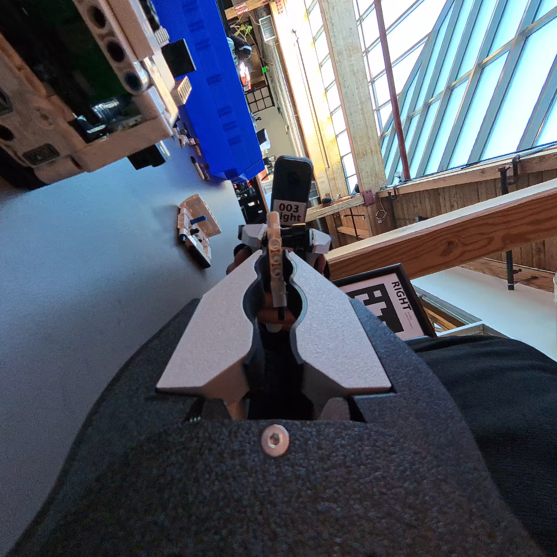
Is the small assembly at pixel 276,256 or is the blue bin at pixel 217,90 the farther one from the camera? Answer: The blue bin
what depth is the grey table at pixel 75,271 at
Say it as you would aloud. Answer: Four inches
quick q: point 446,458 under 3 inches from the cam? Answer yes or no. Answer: Yes
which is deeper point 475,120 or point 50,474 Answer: Point 475,120
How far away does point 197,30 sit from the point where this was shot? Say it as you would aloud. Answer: Fourteen inches
